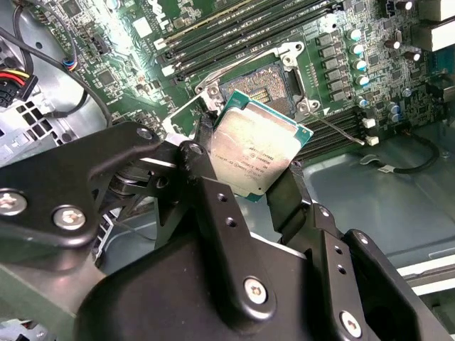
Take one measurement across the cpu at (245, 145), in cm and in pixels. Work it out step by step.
True size ≈ 4.2 cm
Edges: (214, 128), (285, 168)
Size in the image = √((285 − 214)² + (168 − 128)²) = 81 px
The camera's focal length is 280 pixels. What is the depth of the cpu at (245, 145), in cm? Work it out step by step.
Distance = focal length × true size ÷ size in the image = 280 × 4.2 ÷ 81 = 14.5 cm
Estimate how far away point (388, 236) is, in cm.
20.2
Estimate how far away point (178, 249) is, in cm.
7.3
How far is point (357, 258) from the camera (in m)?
0.100
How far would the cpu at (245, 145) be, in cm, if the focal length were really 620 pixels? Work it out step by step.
Distance = focal length × true size ÷ size in the image = 620 × 4.2 ÷ 81 = 32.1 cm
